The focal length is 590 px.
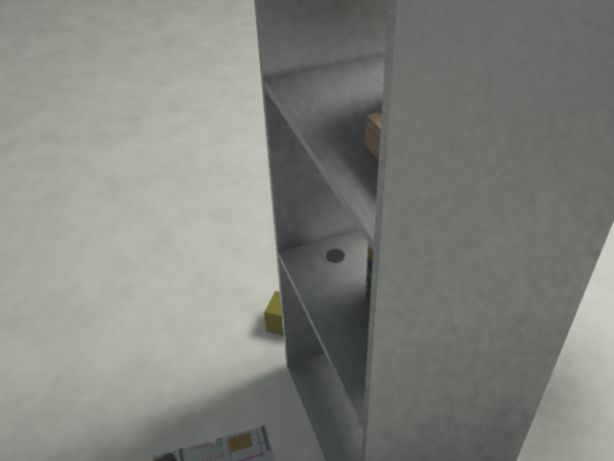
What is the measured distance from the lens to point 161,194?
110.6cm

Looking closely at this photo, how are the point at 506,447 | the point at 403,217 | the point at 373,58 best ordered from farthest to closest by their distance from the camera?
1. the point at 506,447
2. the point at 373,58
3. the point at 403,217

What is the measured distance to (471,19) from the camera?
0.907 feet

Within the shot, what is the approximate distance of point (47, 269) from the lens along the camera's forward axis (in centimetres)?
96.4

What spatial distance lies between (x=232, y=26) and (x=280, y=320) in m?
1.12

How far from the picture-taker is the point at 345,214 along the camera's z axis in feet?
2.17

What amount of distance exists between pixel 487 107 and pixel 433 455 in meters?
0.38

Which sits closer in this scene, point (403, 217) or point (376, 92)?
point (403, 217)

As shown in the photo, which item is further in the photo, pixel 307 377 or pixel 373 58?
pixel 307 377

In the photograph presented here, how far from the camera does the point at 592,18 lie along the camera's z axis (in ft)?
0.99

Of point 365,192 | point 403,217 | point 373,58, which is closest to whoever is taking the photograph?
point 403,217

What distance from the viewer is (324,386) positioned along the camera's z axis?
773mm

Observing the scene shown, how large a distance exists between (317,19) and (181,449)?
1.493ft

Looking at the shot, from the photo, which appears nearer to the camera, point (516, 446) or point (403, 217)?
point (403, 217)

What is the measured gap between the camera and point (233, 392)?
78.0 cm

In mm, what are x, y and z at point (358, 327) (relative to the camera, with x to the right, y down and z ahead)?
(50, 95, 578)

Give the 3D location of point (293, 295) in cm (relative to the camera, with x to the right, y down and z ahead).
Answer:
(-1.7, 7.8, 71.5)

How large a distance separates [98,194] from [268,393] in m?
0.55

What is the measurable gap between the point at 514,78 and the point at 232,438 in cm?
48.9

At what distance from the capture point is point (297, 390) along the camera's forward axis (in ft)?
2.54

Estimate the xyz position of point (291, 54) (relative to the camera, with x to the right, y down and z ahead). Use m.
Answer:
(-0.014, -0.153, 0.518)

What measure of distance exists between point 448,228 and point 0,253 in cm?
87.4

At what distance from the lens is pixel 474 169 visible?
0.34 meters
